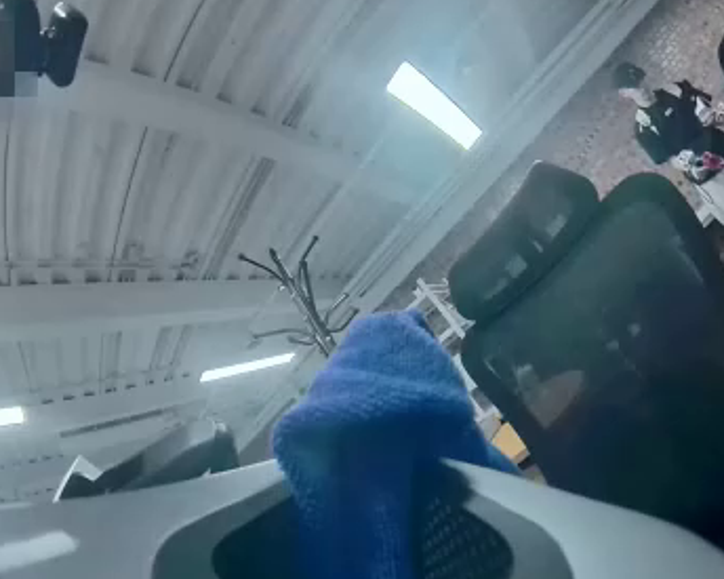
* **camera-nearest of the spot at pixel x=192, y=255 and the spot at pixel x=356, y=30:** the spot at pixel x=356, y=30
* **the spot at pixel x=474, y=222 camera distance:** 3.18 m
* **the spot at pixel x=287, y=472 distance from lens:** 0.08 m
